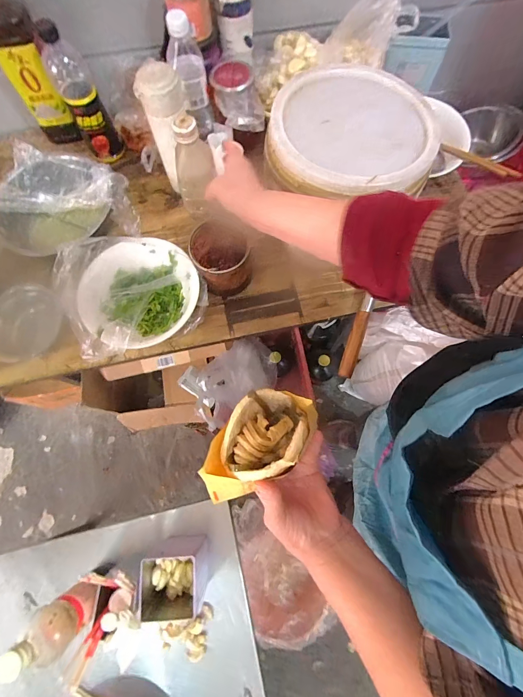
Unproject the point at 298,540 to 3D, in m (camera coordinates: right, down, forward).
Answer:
(0.036, 0.185, 0.307)

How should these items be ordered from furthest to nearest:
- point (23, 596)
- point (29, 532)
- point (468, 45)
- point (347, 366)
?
point (29, 532) → point (468, 45) → point (23, 596) → point (347, 366)

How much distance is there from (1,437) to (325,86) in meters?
1.443

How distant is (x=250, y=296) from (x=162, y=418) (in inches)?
27.79

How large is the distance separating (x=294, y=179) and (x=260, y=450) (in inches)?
13.47

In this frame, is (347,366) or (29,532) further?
(29,532)

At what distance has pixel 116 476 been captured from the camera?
1131 mm

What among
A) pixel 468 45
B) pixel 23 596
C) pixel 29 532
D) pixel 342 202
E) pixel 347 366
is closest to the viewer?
pixel 342 202

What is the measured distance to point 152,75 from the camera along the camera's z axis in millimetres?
459

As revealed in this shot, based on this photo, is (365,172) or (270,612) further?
(270,612)

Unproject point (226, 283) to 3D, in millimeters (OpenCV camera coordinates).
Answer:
(-60, -109, 537)

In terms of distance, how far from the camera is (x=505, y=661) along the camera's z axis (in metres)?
0.167

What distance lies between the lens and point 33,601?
1.929 feet

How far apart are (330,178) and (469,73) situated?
83.2 cm

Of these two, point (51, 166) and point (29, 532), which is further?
point (29, 532)

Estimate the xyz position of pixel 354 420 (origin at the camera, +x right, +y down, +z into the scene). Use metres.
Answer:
(0.338, 0.261, 1.149)

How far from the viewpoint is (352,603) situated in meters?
0.281

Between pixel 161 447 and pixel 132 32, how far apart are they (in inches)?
44.31

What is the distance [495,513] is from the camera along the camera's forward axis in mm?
175

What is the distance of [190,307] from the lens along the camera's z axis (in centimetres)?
53.0

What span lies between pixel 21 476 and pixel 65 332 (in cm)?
88.1

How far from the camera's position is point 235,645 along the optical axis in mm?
579

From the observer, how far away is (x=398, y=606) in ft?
0.905
